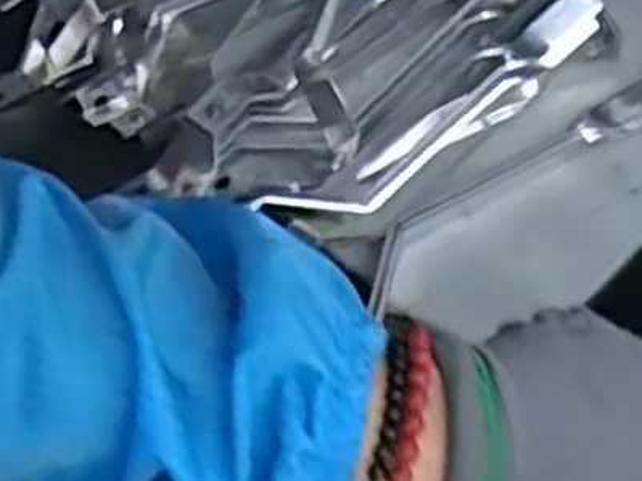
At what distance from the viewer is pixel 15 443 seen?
0.357m

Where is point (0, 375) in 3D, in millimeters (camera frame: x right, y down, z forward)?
(-94, 39, 345)

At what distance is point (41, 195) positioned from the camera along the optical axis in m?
0.358

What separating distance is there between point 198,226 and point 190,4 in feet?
0.825

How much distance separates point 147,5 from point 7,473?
1.011ft

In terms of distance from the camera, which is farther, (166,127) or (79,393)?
(166,127)

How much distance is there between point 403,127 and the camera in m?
0.577

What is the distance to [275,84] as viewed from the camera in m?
0.566

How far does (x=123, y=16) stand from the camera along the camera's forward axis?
0.606 metres

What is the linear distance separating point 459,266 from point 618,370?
0.567 feet

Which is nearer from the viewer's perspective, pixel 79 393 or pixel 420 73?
pixel 79 393

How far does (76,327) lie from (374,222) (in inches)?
8.42

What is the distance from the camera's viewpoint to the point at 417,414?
13.83 inches

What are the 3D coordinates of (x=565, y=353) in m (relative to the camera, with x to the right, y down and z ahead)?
(0.083, 0.038, 0.382)

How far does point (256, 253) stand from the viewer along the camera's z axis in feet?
1.146

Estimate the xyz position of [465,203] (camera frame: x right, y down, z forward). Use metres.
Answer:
(0.071, -0.018, 0.547)

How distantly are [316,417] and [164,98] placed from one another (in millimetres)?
312

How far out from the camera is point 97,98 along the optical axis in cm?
59.2

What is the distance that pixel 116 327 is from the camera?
352mm

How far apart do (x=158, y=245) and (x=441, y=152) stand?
0.733 ft

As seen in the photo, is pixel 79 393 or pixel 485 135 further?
pixel 485 135
